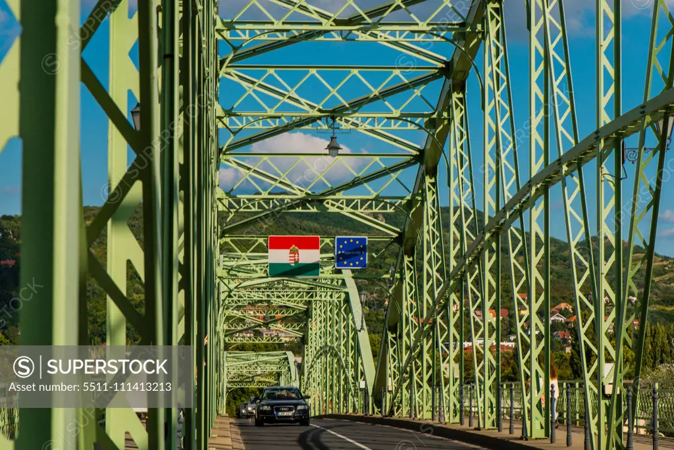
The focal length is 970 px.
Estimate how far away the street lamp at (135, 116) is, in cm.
1174.2
